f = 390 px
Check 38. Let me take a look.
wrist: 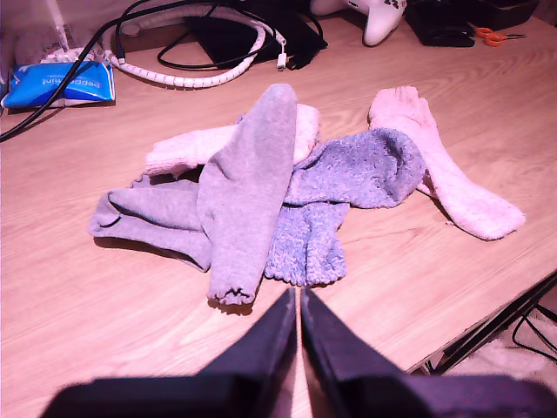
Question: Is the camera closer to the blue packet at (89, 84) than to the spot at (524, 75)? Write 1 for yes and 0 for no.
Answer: 1

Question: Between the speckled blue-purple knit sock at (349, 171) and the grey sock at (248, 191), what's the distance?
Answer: ~118 mm

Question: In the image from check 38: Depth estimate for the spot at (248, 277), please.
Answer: ~298 mm

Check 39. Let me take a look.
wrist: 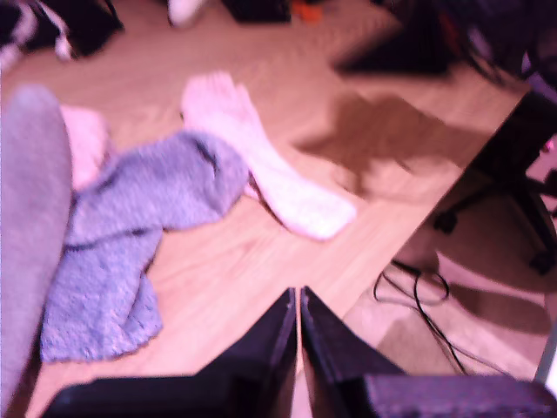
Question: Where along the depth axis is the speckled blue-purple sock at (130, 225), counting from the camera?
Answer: ~296 mm

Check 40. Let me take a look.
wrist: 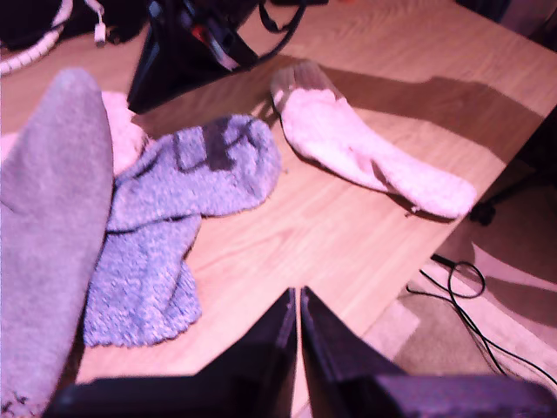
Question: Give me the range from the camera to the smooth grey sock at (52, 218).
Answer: ~266 mm

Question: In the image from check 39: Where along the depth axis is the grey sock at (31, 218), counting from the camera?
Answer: ~269 mm

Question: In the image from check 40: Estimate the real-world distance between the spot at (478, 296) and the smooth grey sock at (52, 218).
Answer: ~1257 mm

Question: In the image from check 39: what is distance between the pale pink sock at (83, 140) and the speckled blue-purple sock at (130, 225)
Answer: ~83 mm

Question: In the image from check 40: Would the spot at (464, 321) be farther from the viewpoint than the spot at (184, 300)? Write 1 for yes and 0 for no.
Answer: 1

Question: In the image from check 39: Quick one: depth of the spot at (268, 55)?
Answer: ~539 mm

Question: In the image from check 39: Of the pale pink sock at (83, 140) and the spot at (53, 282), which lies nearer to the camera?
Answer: the spot at (53, 282)

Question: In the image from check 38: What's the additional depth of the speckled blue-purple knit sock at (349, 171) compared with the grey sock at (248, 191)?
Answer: ~59 mm

